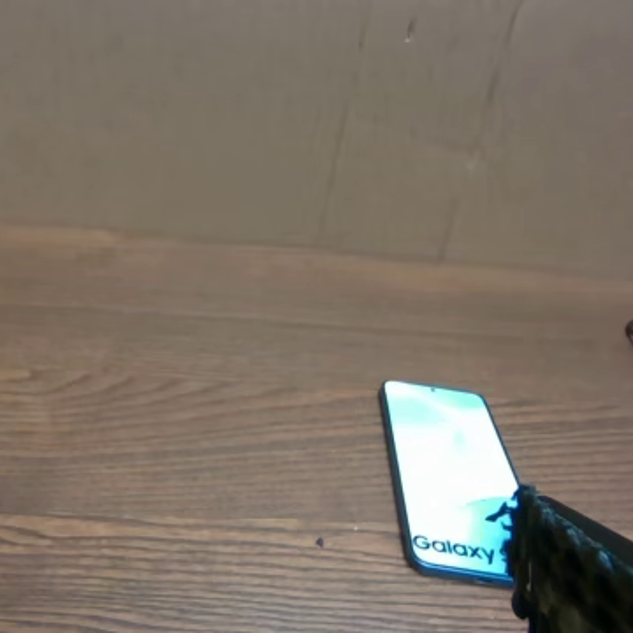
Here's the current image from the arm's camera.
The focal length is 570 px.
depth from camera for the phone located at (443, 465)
34.7 cm
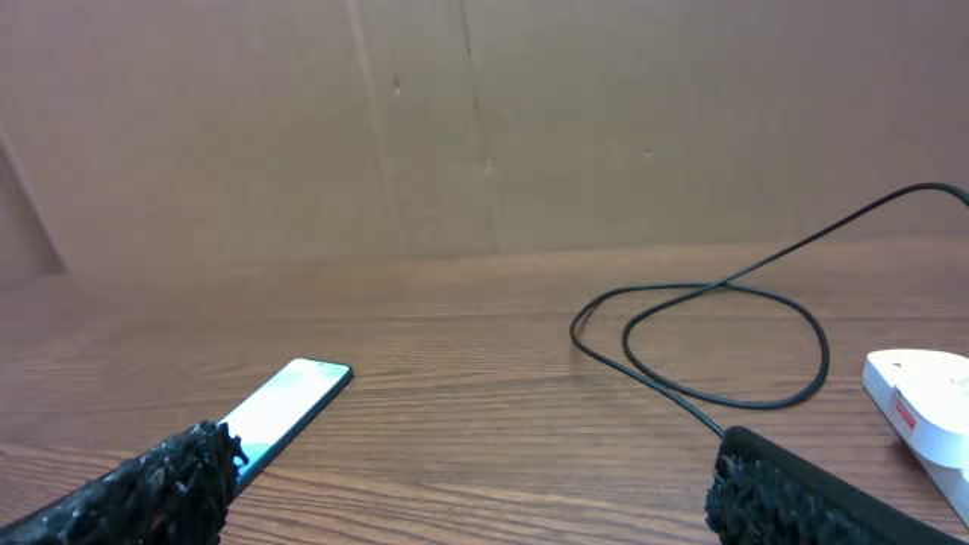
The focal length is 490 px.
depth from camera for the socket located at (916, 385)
27.7 cm
